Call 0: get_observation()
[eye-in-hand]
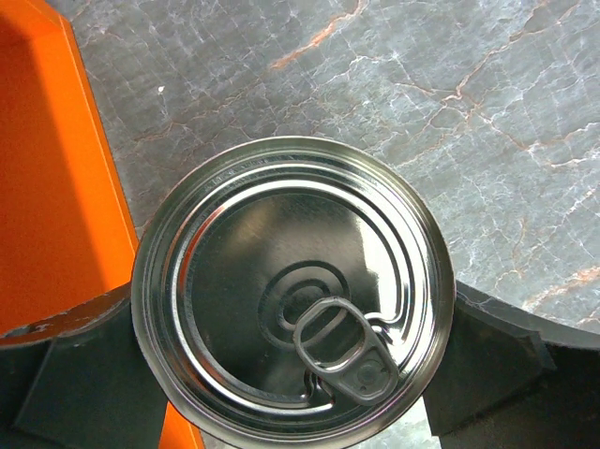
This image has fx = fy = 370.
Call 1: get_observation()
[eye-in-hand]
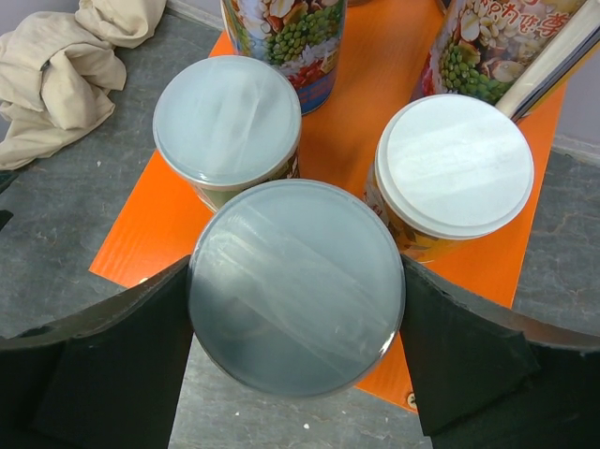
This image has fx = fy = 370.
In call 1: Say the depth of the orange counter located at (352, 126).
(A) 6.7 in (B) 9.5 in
B
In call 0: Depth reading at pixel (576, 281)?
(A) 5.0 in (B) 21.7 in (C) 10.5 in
C
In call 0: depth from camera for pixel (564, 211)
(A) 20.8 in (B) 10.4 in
B
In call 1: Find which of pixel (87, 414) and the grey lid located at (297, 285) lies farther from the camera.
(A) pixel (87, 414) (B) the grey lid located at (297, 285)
B
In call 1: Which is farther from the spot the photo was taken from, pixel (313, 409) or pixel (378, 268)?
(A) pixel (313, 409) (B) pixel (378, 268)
A
